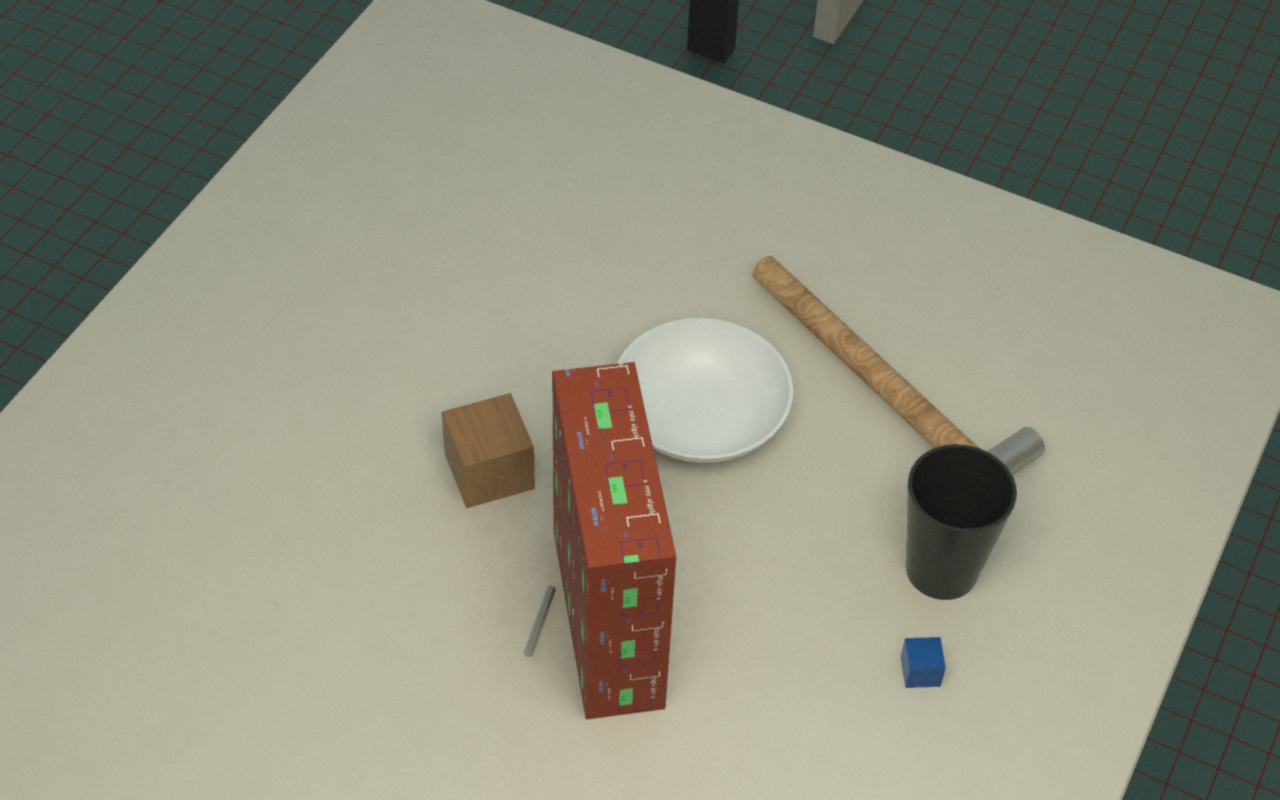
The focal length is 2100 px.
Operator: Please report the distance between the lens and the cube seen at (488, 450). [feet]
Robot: 5.3 feet.
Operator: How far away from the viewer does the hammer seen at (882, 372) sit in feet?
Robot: 5.7 feet.
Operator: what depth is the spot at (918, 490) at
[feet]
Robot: 5.2 feet.
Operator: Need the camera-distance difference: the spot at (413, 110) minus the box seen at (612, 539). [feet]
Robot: 1.8 feet.
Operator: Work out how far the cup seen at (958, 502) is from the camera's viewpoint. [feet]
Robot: 5.3 feet.
